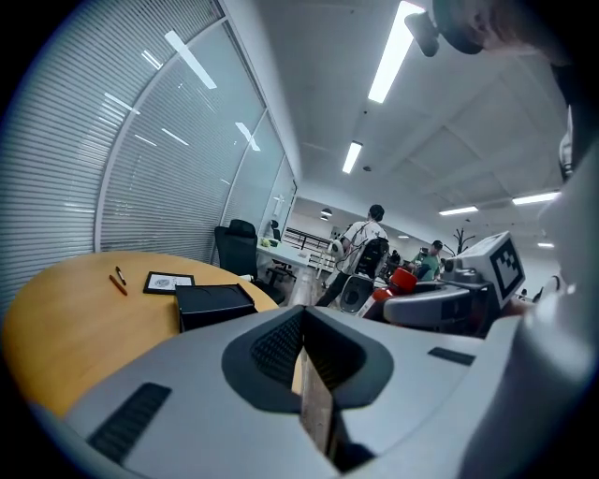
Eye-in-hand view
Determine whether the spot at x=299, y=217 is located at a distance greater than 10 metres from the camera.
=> No.
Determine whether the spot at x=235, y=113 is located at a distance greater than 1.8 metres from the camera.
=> No.
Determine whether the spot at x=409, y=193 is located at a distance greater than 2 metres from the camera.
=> Yes.
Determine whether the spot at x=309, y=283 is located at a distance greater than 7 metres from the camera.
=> No.
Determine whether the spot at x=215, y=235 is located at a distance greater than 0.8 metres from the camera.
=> Yes.
